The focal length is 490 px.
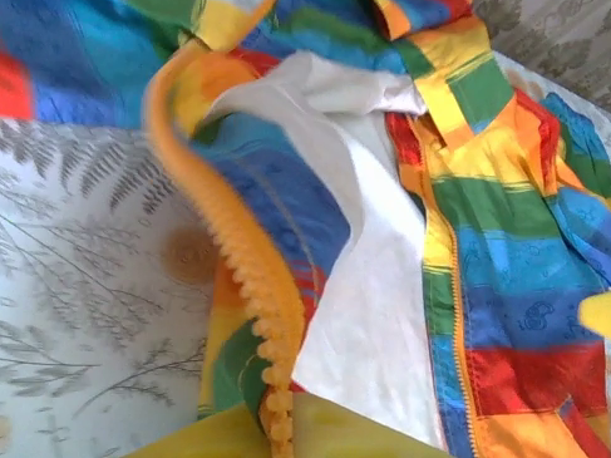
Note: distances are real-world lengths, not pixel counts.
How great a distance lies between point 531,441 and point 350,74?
0.328 m

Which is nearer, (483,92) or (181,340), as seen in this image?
(181,340)

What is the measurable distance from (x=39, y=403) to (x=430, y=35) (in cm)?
46.4

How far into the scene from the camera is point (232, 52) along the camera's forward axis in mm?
367

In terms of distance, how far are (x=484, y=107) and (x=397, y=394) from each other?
28.3cm

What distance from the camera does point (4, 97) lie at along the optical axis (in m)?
0.273

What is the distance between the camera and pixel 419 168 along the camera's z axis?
45.3 centimetres

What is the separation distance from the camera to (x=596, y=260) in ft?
1.629

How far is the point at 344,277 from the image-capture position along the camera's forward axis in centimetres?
36.1

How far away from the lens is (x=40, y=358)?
23.9 centimetres

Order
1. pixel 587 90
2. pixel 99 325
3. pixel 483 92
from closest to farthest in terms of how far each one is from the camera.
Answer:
pixel 99 325
pixel 483 92
pixel 587 90

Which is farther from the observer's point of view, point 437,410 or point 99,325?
point 437,410

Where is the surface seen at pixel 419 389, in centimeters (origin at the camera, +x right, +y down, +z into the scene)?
(8.3, 11.7, 35.7)

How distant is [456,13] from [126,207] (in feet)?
1.407

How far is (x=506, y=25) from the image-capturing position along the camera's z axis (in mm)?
661

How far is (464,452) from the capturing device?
0.353m

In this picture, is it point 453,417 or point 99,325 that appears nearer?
point 99,325

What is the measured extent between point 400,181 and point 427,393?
180 mm

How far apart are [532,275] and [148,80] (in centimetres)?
37.7

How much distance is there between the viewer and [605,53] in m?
0.709

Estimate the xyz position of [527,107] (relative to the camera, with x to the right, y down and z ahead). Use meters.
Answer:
(0.217, -0.119, 0.491)

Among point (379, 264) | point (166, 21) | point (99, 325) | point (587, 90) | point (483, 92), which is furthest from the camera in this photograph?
point (587, 90)

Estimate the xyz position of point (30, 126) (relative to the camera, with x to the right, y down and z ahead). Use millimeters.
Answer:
(-166, -62, 285)
